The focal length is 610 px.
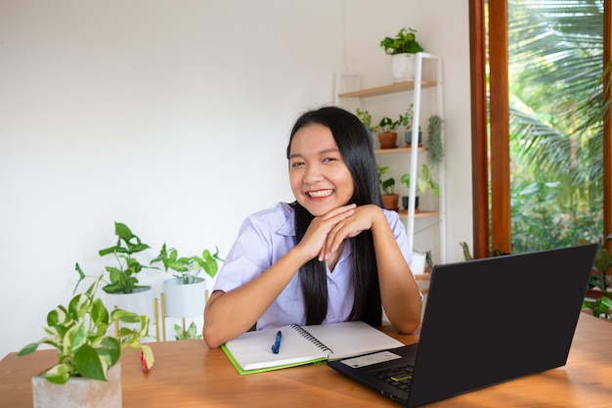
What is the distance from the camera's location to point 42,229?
3.31 m

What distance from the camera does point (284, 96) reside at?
3.91m

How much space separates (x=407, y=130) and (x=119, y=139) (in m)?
1.65

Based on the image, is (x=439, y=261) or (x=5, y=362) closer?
(x=5, y=362)

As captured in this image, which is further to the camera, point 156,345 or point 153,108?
point 153,108

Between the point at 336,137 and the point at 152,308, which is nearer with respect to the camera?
the point at 336,137

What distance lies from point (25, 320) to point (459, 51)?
108 inches

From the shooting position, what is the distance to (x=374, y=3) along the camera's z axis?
385 cm

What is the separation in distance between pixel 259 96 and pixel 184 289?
1318 millimetres

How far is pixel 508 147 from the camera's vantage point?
3.12m

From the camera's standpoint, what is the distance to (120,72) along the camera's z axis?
11.4ft

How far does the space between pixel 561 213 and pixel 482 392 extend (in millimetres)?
2137

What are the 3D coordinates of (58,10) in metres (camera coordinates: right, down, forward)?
(-1.34, -1.05, 3.31)

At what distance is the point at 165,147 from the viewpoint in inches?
141

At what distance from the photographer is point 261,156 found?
3.84 meters

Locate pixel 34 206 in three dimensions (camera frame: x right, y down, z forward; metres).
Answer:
(-1.46, 0.02, 3.29)

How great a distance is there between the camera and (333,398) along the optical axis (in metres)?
0.98

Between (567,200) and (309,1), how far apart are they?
2.06m

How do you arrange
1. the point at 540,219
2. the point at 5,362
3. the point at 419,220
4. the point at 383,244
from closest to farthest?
the point at 5,362 < the point at 383,244 < the point at 540,219 < the point at 419,220

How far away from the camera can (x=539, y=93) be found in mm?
2973

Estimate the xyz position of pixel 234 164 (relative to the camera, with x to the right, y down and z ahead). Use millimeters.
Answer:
(-442, -241, 3760)

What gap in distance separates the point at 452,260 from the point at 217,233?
1.40 metres

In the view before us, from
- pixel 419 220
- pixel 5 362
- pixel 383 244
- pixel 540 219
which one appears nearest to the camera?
pixel 5 362
